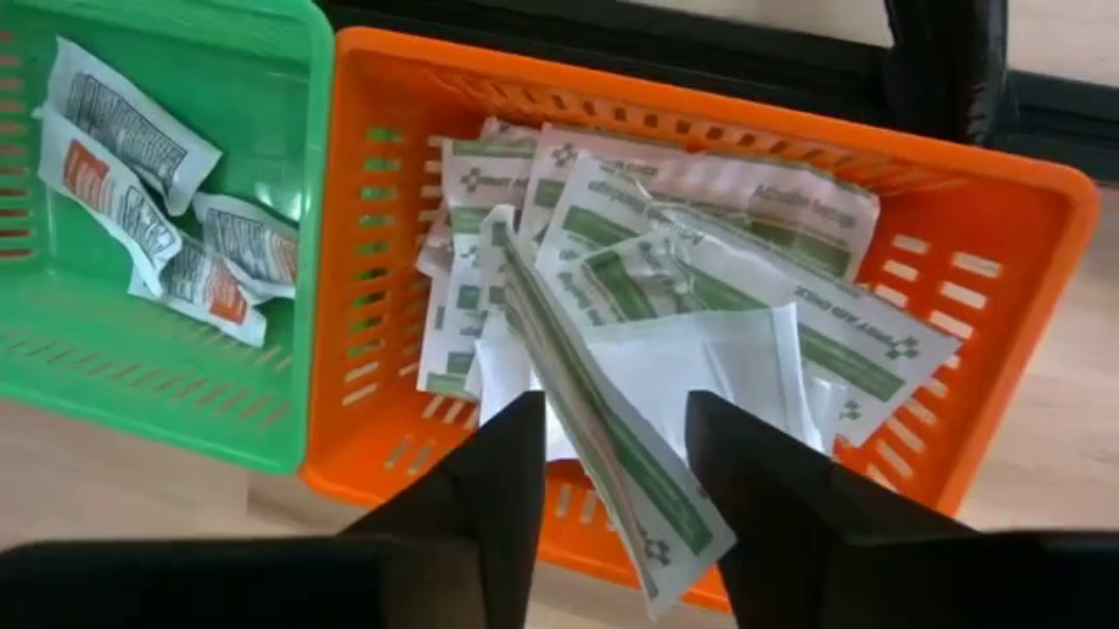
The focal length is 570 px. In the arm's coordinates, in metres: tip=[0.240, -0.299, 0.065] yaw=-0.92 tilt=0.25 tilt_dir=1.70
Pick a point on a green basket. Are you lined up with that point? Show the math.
Green basket: pixel (111, 360)
Spot straight below the gripper: (634, 379)
Offset right in the image ≈ -0.158 m
Offset up in the image ≈ -0.010 m, after correcting for the viewing angle (in raw pixels, the point is above the landing spot)
Image right, in the arm's axes = (cos(yaw), sin(yaw)) = (cos(-0.92), sin(-0.92)) = (0.606, -0.796)
Image up, in the arm's axes = (-sin(yaw), cos(yaw)) = (0.796, 0.606)
Move = offset right · image right + offset up · image up = -0.158 · (0.606, -0.796) + (-0.010) · (0.796, 0.606) = (-0.104, 0.120) m
Goal = tip + move = (0.240, -0.299) + (-0.104, 0.120) = (0.136, -0.179) m
Distance to move = √((-0.104)² + 0.120²) = 0.159 m
Lined up (within 0.02 m)? 0.159 ≥ 0.02, so no
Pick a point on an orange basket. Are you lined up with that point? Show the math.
Orange basket: pixel (988, 212)
Spot straight below the gripper: (634, 379)
Offset right in the image ≈ 0.069 m
Offset up in the image ≈ 0.036 m
Image right, in the arm's axes = (cos(yaw), sin(yaw)) = (cos(-0.92), sin(-0.92)) = (0.606, -0.796)
Image up, in the arm's axes = (-sin(yaw), cos(yaw)) = (0.796, 0.606)
Move = offset right · image right + offset up · image up = 0.069 · (0.606, -0.796) + 0.036 · (0.796, 0.606) = (0.070, -0.033) m
Goal = tip + move = (0.240, -0.299) + (0.070, -0.033) = (0.310, -0.332) m
Distance to move = √(0.070² + (-0.033)²) = 0.077 m
Lined up (within 0.02 m)? 0.077 ≥ 0.02, so no
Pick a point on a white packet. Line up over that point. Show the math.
White packet: pixel (95, 96)
Spot straight below the gripper: (634, 379)
Offset right in the image ≈ -0.178 m
Offset up in the image ≈ 0.069 m
Image right, in the arm's axes = (cos(yaw), sin(yaw)) = (cos(-0.92), sin(-0.92)) = (0.606, -0.796)
Image up, in the arm's axes = (-sin(yaw), cos(yaw)) = (0.796, 0.606)
Move = offset right · image right + offset up · image up = -0.178 · (0.606, -0.796) + 0.069 · (0.796, 0.606) = (-0.053, 0.184) m
Goal = tip + move = (0.240, -0.299) + (-0.053, 0.184) = (0.187, -0.115) m
Distance to move = √((-0.053)² + 0.184²) = 0.191 m
Lined up already (within 0.02 m)? 0.191 ≥ 0.02, so no
